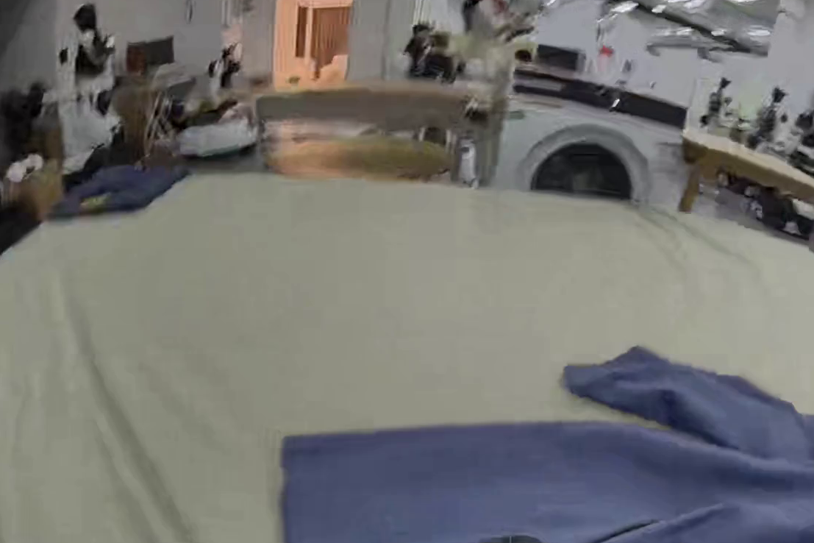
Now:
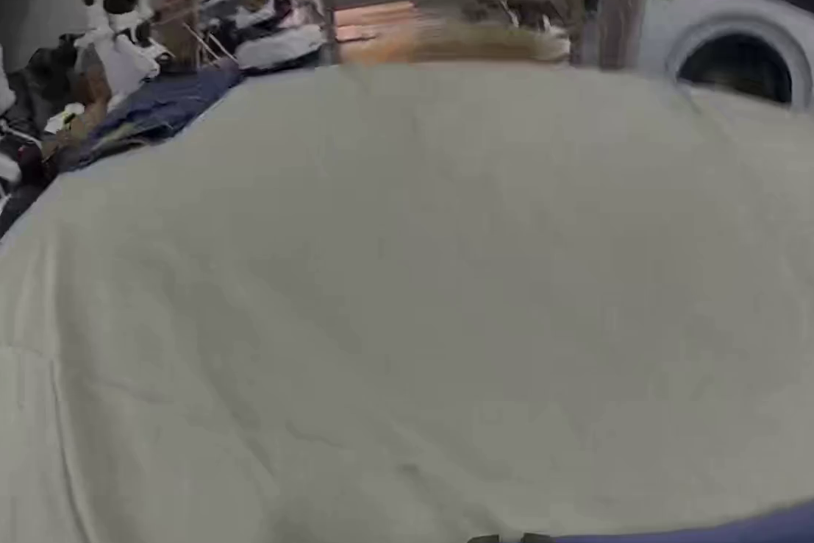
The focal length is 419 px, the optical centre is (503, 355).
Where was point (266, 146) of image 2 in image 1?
[204, 228]
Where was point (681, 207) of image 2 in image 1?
[440, 268]
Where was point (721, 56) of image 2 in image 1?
[576, 163]
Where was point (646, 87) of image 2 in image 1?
[472, 195]
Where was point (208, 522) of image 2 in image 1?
[153, 387]
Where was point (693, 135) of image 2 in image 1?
[483, 225]
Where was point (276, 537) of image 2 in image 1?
[184, 391]
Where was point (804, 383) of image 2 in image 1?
[476, 348]
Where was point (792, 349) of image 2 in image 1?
[476, 333]
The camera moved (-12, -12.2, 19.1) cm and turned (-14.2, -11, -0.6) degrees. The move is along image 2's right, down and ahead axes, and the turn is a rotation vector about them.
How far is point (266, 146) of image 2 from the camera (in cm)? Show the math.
Match in image 1: (204, 228)
Lens distortion: too large to triangulate
Estimated depth ≈ 34.8 cm
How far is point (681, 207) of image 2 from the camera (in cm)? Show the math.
Match in image 1: (440, 268)
Lens distortion: too large to triangulate
Estimated depth ≈ 29.4 cm
